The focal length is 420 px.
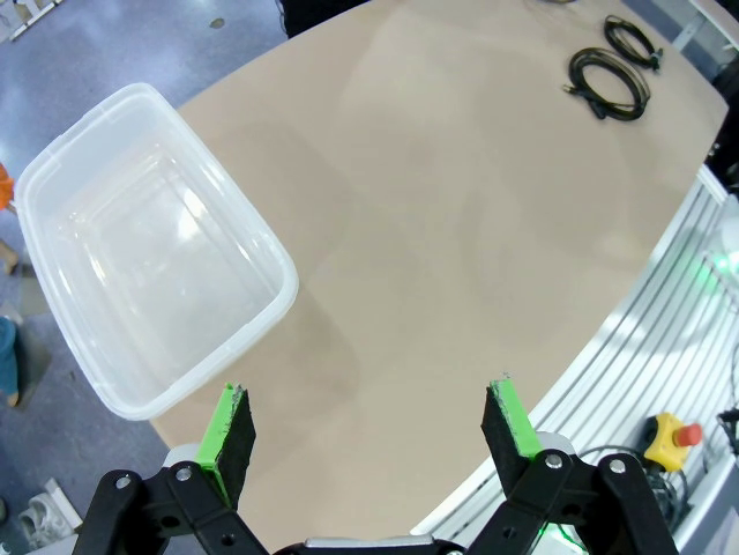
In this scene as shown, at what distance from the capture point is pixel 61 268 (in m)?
0.365

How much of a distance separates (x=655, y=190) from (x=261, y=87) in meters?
0.610

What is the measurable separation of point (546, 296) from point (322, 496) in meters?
0.341

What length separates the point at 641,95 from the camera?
23.13 inches

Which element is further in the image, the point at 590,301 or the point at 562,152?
the point at 562,152

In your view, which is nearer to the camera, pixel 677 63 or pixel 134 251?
pixel 134 251

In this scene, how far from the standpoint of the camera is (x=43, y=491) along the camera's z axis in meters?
1.092

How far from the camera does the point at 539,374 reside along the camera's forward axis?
44.4 centimetres

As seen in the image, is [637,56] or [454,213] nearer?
[454,213]

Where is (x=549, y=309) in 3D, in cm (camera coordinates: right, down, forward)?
(21.4, 2.9, 46.6)

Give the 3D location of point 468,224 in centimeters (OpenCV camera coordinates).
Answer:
(11.9, -7.2, 48.9)

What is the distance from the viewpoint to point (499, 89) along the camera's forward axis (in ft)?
1.821

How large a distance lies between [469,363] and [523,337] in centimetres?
7.4

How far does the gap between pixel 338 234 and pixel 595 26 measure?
2.272 ft

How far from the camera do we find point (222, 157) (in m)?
0.495

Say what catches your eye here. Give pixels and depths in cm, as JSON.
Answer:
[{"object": "bin", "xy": [69, 174], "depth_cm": 40.6}]

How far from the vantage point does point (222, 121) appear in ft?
1.676

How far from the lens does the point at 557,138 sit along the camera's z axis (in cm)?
53.8
